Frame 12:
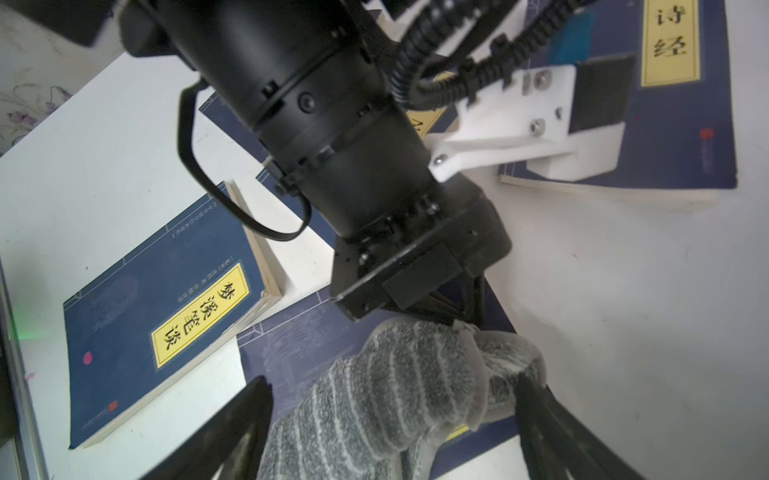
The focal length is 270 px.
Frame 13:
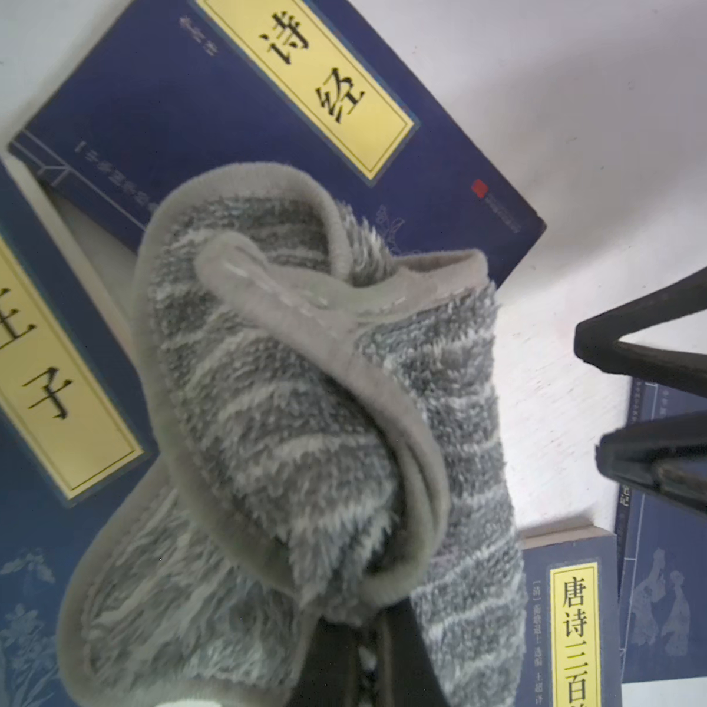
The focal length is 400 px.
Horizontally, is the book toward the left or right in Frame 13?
Left.
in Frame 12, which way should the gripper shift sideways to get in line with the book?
Left.
